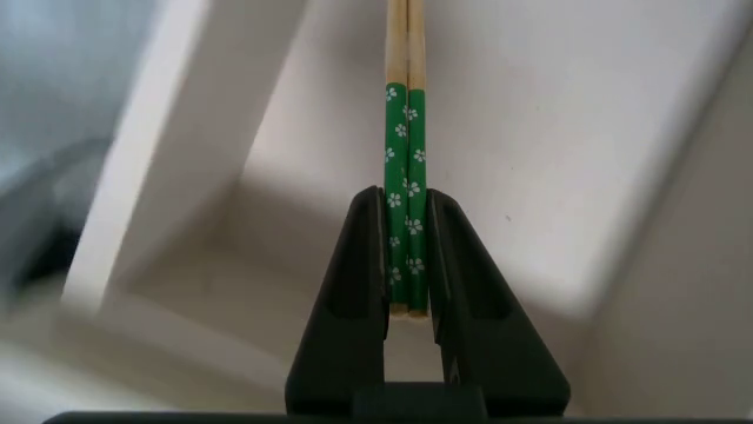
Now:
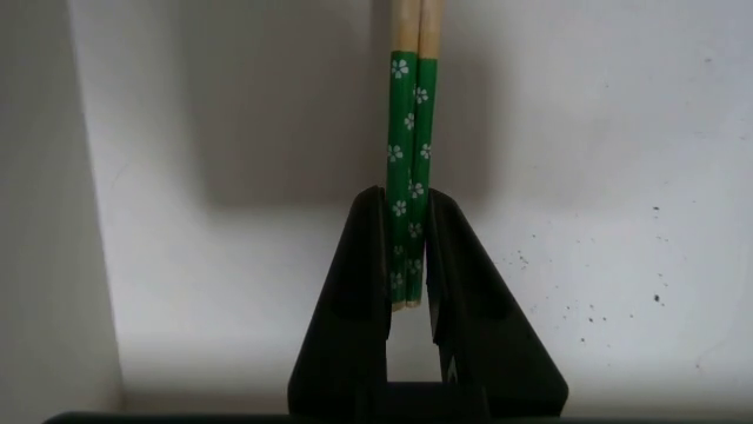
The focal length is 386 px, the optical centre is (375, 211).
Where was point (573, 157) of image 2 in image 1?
[481, 141]
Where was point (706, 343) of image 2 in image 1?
[533, 262]
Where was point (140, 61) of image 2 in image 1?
[317, 49]
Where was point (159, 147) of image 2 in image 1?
[309, 83]
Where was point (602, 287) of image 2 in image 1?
[484, 210]
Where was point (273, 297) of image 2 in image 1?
[330, 166]
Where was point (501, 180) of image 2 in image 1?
[447, 142]
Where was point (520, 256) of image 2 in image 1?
[448, 180]
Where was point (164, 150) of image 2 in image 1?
[311, 85]
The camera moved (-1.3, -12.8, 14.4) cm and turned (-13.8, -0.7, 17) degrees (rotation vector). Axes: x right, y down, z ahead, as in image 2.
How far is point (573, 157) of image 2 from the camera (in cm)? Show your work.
In image 1: (481, 141)
Lens distortion: small
Without the rotation = (481, 141) rotated by (13.8, 0.7, -17) degrees = (454, 7)
Disparity in y = 7 - 157 = -150 px
Pixels from centre = 7 - 211 = -204 px
Depth = (focal length * move down - pixels from centre * move ahead) / disparity = (386 * (-12.8) - (-204) * 14.4) / (-150) = (-4940.8 - (-2937.6)) / (-150) = -2003.2 / (-150) = 13.4 cm
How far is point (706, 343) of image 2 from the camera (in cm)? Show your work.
In image 1: (533, 262)
Lens distortion: small
Without the rotation = (533, 262) rotated by (13.8, 0.7, -17) degrees = (535, 120)
Disparity in y = 120 - 343 = -223 px
Pixels from centre = 120 - 211 = -91 px
Depth = (focal length * move down - pixels from centre * move ahead) / disparity = (386 * (-12.8) - (-91) * 14.4) / (-223) = (-4940.8 - (-1310.4)) / (-223) = -3630.4 / (-223) = 16.3 cm
